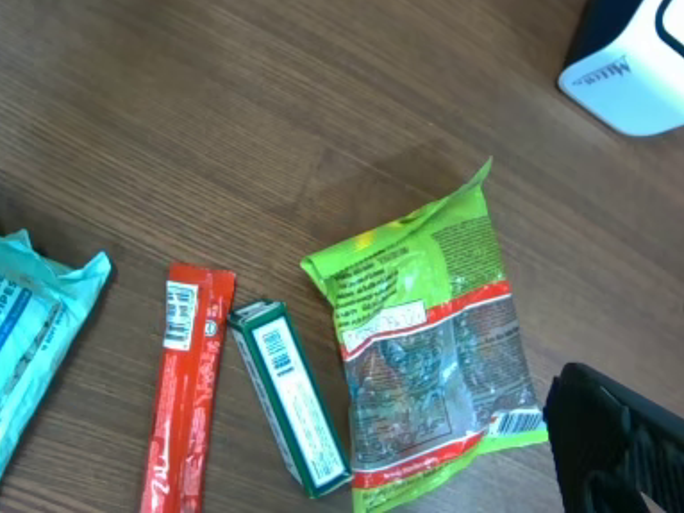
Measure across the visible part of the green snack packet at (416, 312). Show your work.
Actual size ≈ 14.3 cm
Edges: (397, 220), (452, 475)
Size in the image = sqrt((452 - 397)^2 + (475 - 220)^2) = 261 px
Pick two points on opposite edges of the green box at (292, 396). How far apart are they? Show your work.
Actual size ≈ 2.7 cm
Edges: (264, 408), (317, 387)
Size in the image = sqrt((317 - 264)^2 + (408 - 387)^2) = 57 px
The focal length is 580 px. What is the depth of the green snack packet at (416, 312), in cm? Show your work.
Depth = focal length * actual size / size in the image = 580 * 14.3 / 261 = 31.8 cm
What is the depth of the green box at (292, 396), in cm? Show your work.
Depth = focal length * actual size / size in the image = 580 * 2.7 / 57 = 27.5 cm
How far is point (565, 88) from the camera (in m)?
0.400
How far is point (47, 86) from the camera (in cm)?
28.9
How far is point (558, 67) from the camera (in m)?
0.405
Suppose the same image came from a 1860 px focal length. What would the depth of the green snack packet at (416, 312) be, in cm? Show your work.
Depth = focal length * actual size / size in the image = 1860 * 14.3 / 261 = 101.9 cm
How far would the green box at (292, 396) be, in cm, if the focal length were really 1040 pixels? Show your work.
Depth = focal length * actual size / size in the image = 1040 * 2.7 / 57 = 49.3 cm
